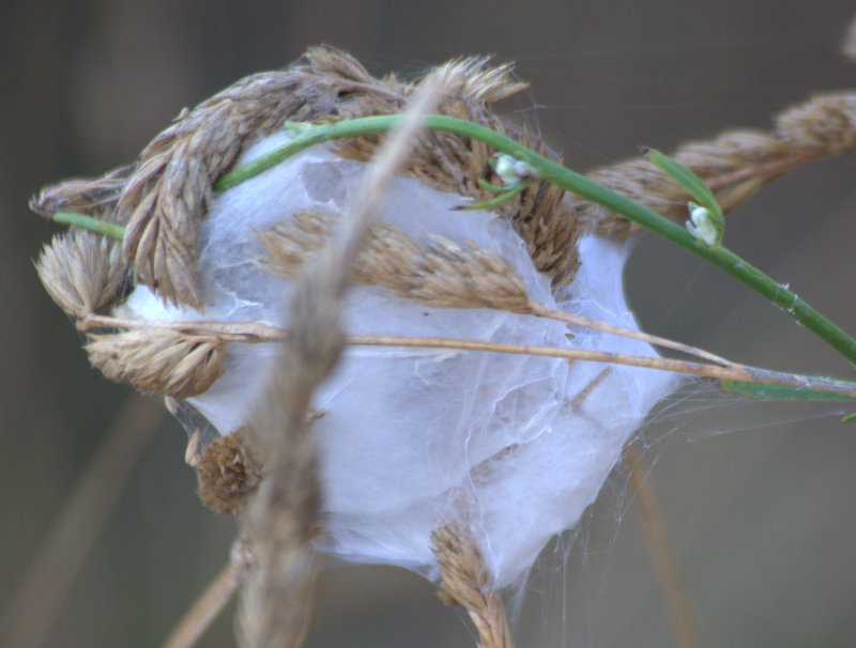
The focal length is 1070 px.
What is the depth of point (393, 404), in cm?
14.9
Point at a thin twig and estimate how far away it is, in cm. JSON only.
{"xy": [625, 334], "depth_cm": 11.7}
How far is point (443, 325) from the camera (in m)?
0.138
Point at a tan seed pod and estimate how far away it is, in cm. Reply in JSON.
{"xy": [404, 265], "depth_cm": 12.0}
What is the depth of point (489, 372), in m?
0.147
